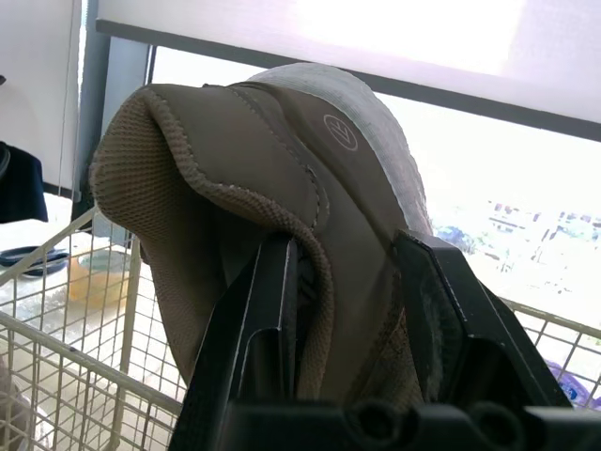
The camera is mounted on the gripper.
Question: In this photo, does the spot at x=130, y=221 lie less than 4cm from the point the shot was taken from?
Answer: no

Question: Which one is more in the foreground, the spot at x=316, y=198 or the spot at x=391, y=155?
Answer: the spot at x=316, y=198

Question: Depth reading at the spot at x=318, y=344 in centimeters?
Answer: 8.7cm

